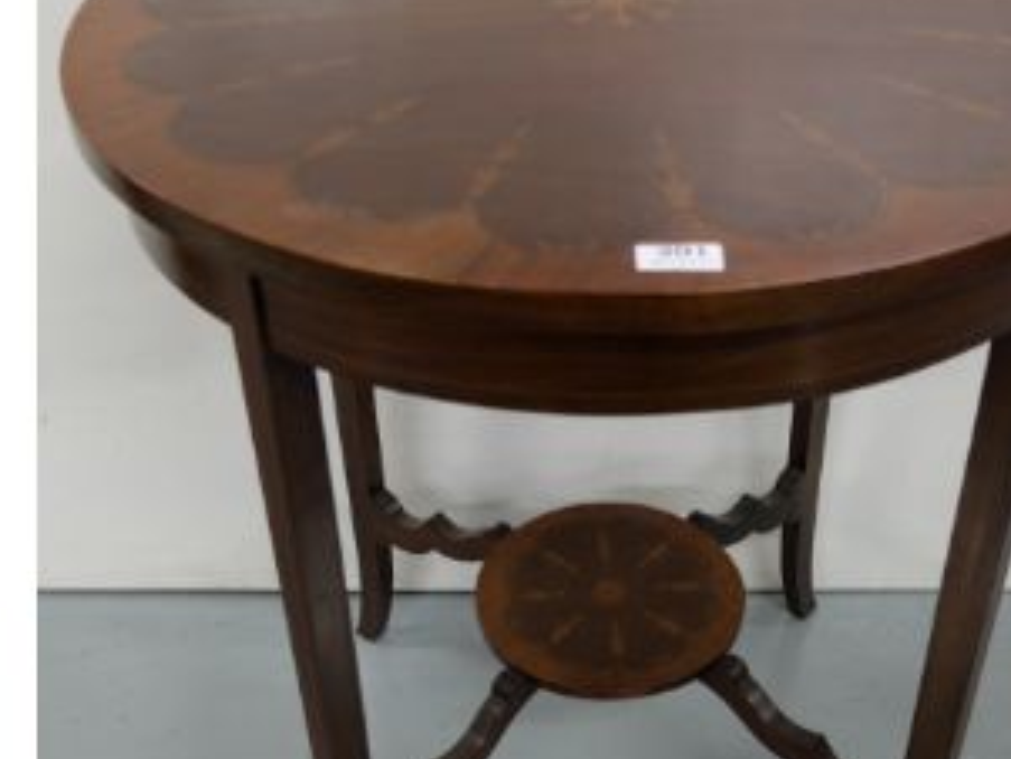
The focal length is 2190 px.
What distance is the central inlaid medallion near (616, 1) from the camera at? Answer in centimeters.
141.6
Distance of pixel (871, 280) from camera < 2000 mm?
yep
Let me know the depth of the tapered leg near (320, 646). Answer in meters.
1.422
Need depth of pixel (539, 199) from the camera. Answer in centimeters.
120.8
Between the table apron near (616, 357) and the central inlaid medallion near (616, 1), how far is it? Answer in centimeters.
33.1
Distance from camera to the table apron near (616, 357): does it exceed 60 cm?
yep
